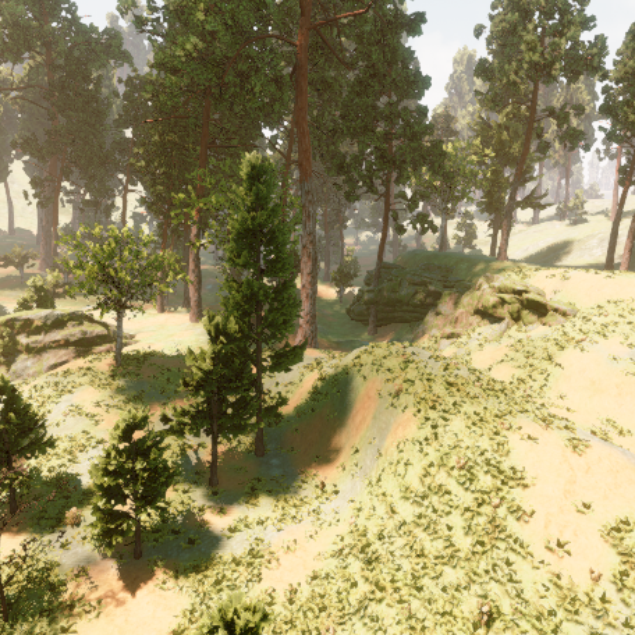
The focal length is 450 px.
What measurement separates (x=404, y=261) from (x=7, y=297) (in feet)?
156

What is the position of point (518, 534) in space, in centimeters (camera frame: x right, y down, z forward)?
(703, 745, 1583)

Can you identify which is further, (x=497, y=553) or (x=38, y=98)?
(x=38, y=98)

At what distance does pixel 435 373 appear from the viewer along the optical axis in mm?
22843

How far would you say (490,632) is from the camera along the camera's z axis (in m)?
13.9

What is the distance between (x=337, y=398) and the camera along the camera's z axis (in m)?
26.4

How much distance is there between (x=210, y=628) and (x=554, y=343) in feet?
78.0

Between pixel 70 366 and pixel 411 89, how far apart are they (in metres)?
34.4

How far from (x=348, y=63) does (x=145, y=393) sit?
3410 cm

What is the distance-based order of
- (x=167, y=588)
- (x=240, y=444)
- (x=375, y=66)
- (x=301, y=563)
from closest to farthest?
(x=167, y=588)
(x=301, y=563)
(x=240, y=444)
(x=375, y=66)

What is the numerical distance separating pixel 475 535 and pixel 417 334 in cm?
2430

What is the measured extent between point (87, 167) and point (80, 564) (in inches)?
2093

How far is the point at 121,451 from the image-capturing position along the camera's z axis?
18.1 m

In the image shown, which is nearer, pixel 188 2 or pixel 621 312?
pixel 621 312

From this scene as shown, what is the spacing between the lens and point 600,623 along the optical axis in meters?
13.0

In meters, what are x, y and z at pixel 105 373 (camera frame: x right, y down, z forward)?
(-14.57, 3.75, 32.05)

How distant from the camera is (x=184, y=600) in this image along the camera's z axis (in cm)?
1708

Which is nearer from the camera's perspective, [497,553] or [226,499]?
[497,553]

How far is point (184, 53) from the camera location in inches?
1217

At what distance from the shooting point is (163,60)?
116 ft

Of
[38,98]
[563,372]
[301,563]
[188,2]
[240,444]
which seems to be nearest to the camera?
[301,563]

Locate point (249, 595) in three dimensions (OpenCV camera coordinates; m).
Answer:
(-2.39, 10.03, 17.34)

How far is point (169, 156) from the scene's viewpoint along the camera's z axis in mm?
46161
